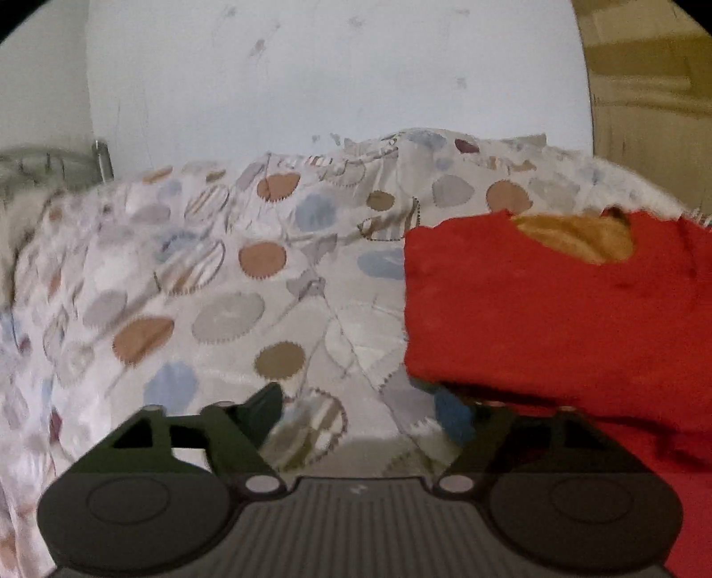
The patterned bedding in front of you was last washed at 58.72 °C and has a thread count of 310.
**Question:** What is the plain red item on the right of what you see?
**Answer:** A folded piece of cloth or clothing

**Question:** Tell me how far into the scene the spot at (126, 138) sits, measured from the camera. Reply in plain English.
**Answer:** The spot at (126, 138) sits 44.7 inches from the camera.

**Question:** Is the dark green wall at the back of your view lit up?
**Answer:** The wall at the back isn't dark green; it's a whitish colour.

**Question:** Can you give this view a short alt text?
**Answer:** A folded red cloth rests on white bedding with colourful spots, seen past a black gripper.

**Question:** In this image, is the spotted bedspread seen at (223, 289) over 5.2 inches away from the camera?
**Answer:** yes

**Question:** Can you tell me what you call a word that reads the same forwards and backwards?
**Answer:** A palindrome

**Question:** Does the spot at (408, 132) lie beyond 36 inches of the camera?
**Answer:** no

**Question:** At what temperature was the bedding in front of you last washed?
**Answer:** 58.72 °C

